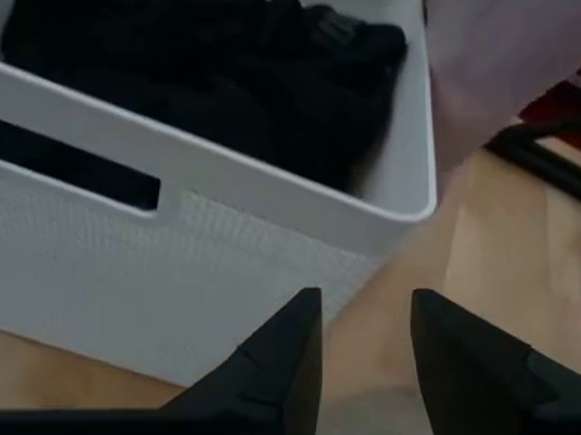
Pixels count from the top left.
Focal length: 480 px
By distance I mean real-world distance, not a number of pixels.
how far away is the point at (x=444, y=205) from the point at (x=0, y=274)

18.6in

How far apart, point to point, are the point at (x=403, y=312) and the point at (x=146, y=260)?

11.0in

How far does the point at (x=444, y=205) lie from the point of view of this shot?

22.9in

